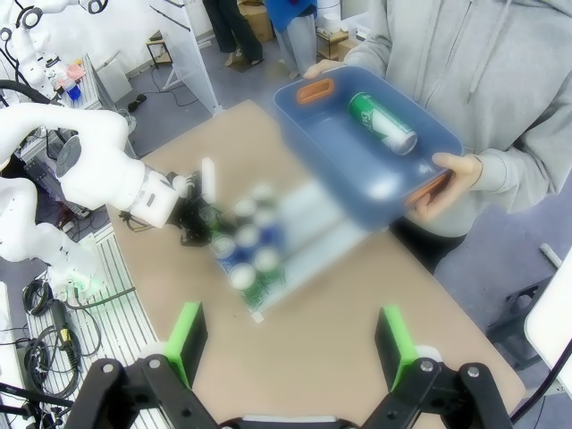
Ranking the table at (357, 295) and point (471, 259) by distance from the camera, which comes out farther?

point (471, 259)

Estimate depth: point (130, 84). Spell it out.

two hundred eighty-four centimetres

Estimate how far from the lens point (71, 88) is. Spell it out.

one hundred fifty-two centimetres

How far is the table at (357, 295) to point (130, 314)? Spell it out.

sixty-five centimetres

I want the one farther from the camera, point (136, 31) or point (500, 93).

point (136, 31)

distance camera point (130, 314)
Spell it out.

eighty-five centimetres

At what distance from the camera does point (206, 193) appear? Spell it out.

fifty centimetres

